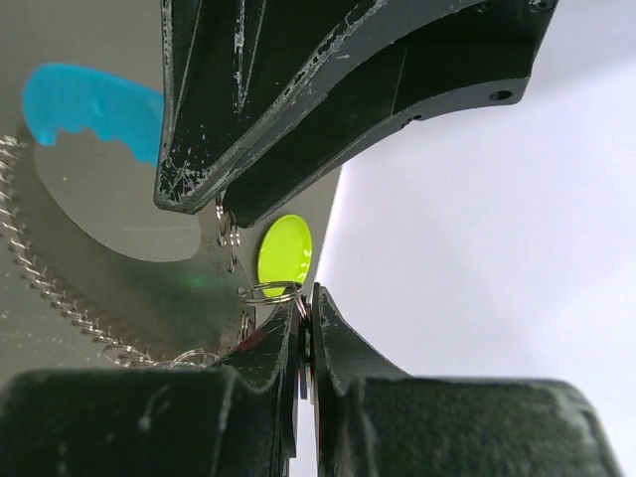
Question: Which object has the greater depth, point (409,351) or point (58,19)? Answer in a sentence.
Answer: In terms of distance to the camera, between point (409,351) and point (58,19) the larger belongs to point (409,351).

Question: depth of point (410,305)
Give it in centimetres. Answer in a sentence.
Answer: Seen from the camera, point (410,305) lies at a depth of 73.4 cm.

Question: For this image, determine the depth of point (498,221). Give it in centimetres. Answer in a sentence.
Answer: Point (498,221) sits 69.1 cm from the camera.

